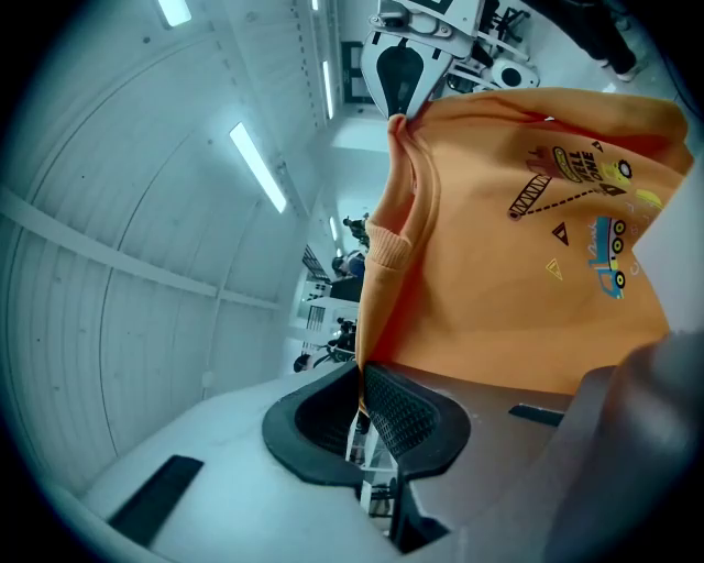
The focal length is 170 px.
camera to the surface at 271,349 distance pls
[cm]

About 288.9 centimeters from the camera.

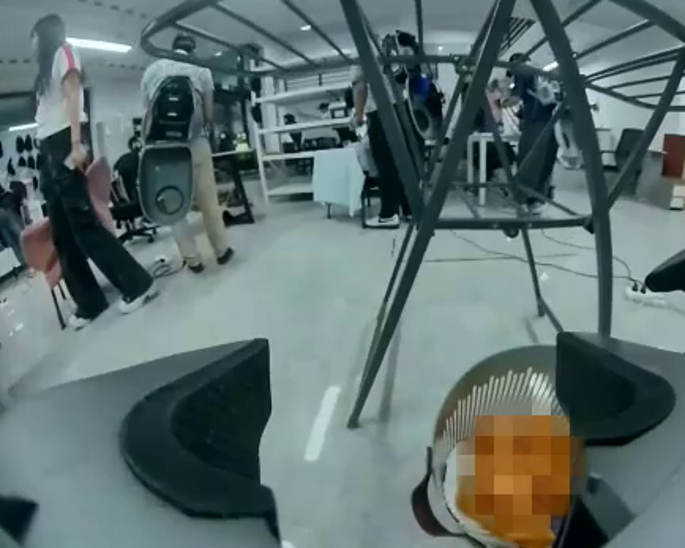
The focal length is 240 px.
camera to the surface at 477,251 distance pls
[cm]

About 127.6 centimeters from the camera.

